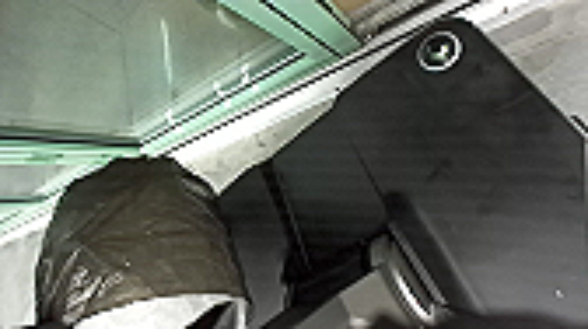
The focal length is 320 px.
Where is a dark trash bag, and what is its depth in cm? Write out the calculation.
Pixel: (138, 246)
Endpoints: (43, 251), (222, 222)
Span in the image = sqrt((222 - 43)^2 + (251 - 222)^2) = 181 px
True span ≈ 22.8 cm
Distance from the camera = focal length * true span / span in the image = 320 * 22.8 / 181 = 40.3 cm
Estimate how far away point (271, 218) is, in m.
0.60
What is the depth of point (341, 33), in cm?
65.3
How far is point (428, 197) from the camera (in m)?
0.41
